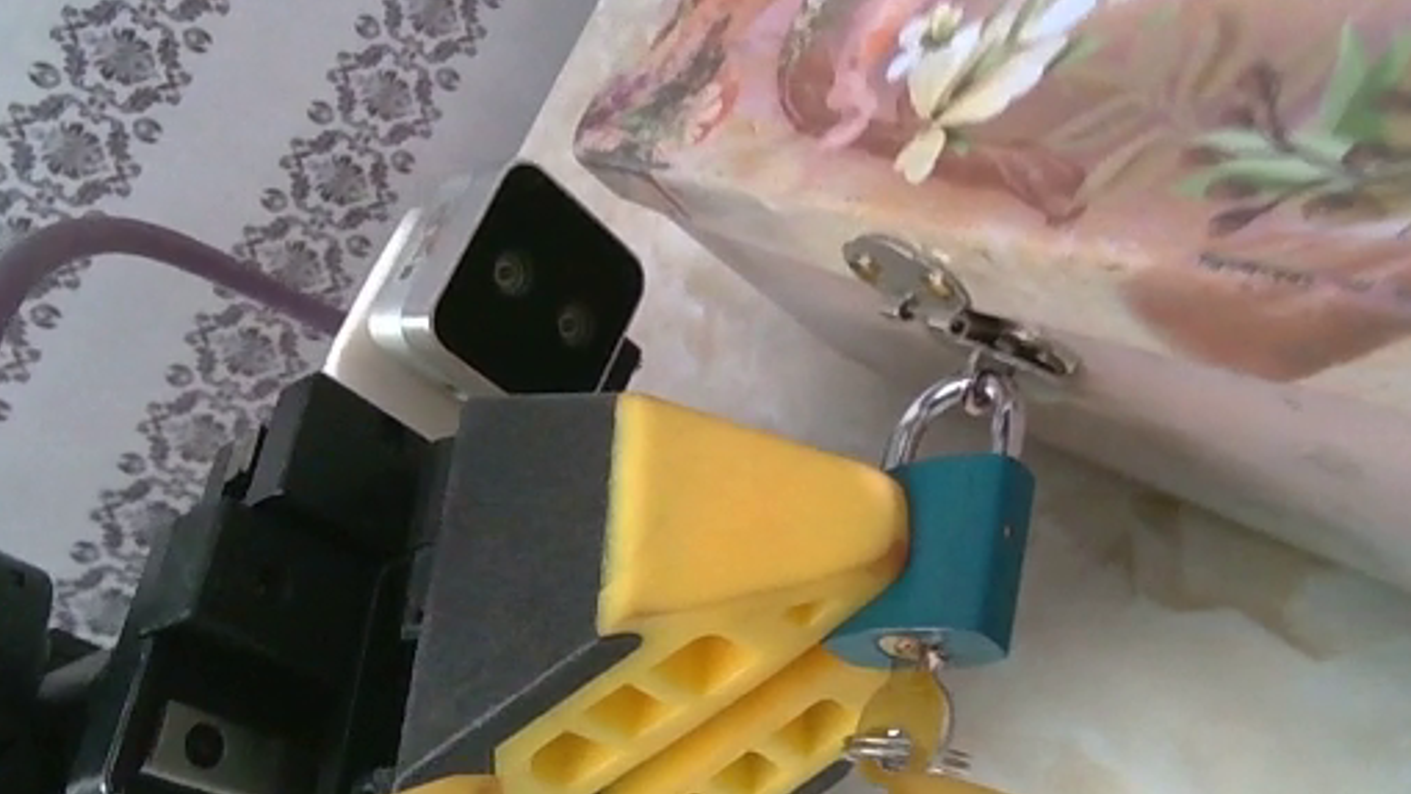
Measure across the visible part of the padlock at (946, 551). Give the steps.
True size ≈ 3.7 cm
Edges: (913, 656), (1003, 374)
Size in the image = √((1003 − 913)² + (656 − 374)²) = 296 px
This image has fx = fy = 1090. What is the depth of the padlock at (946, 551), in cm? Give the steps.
Depth = focal length × true size / size in the image = 1090 × 3.7 / 296 = 13.6 cm
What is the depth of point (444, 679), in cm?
13.9
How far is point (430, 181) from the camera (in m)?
0.692
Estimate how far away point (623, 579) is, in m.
0.128
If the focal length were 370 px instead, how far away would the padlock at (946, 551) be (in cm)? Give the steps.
Depth = focal length × true size / size in the image = 370 × 3.7 / 296 = 4.6 cm
